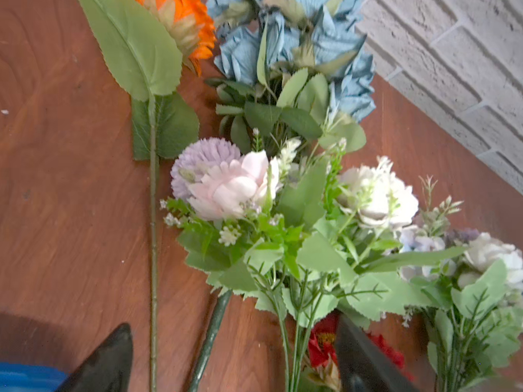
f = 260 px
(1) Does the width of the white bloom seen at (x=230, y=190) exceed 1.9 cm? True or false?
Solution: true
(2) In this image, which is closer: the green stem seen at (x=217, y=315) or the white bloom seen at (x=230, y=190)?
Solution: the white bloom
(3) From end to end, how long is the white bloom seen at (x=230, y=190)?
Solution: 60 mm
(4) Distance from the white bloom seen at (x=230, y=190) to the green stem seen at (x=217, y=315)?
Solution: 103 mm
